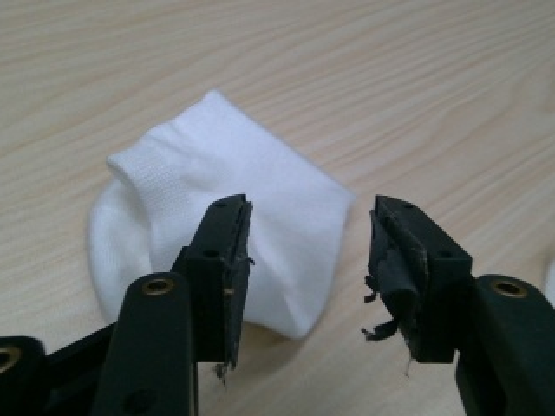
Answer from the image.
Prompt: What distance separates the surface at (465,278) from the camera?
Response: About 73 mm from the camera.

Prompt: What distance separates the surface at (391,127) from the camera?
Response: About 198 mm from the camera.

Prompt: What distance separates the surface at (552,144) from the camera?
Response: About 205 mm from the camera.

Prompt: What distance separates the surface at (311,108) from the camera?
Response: About 199 mm from the camera.

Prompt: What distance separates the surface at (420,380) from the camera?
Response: About 129 mm from the camera.

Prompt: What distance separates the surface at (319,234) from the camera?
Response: About 136 mm from the camera.

